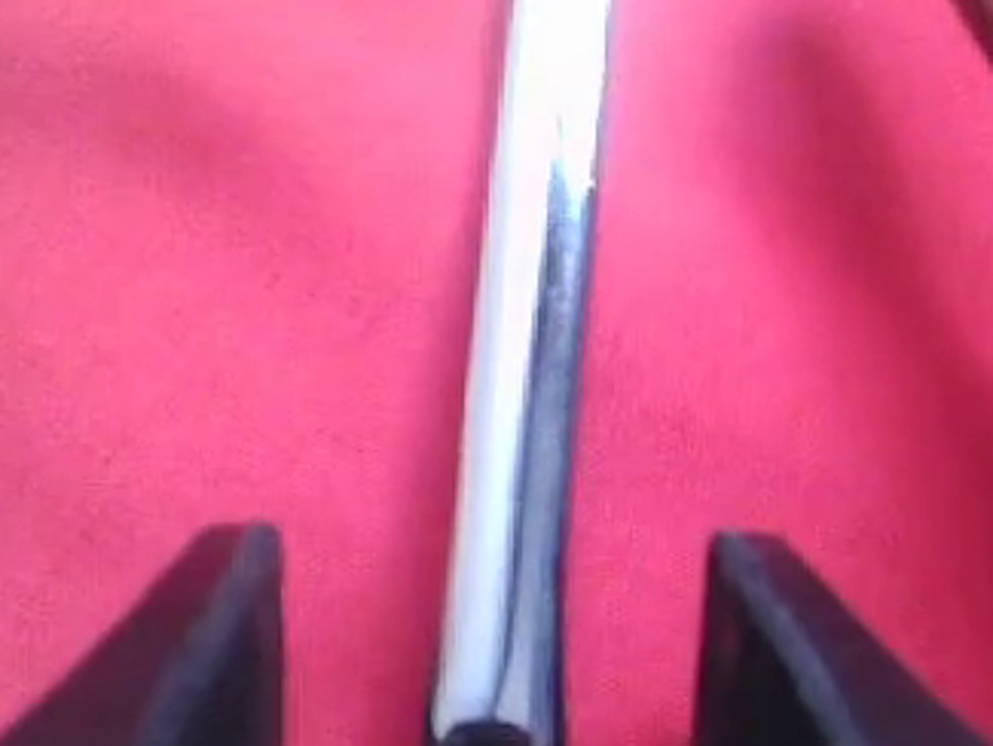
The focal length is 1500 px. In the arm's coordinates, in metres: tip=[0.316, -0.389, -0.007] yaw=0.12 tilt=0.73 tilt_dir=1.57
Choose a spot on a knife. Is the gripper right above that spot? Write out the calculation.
Knife: pixel (554, 120)
Going straight down, the gripper lands at: (508, 643)
Gap right in the image ≈ 0.005 m
Gap up in the image ≈ 0.049 m
Image right, in the arm's axes = (cos(yaw), sin(yaw)) = (cos(0.12), sin(0.12)) = (0.993, 0.120)
Image up, in the arm's axes = (-sin(yaw), cos(yaw)) = (-0.120, 0.993)
Move = gap right * image right + gap up * image up = 0.005 * (0.993, 0.120) + 0.049 * (-0.120, 0.993) = (-0.001, 0.049) m
Goal = tip + move = (0.316, -0.389) + (-0.001, 0.049) = (0.315, -0.340) m
Distance to move = sqrt((-0.001)^2 + 0.049^2) = 0.049 m
Lined up (within 0.02 m)? 0.049 >= 0.02, so no
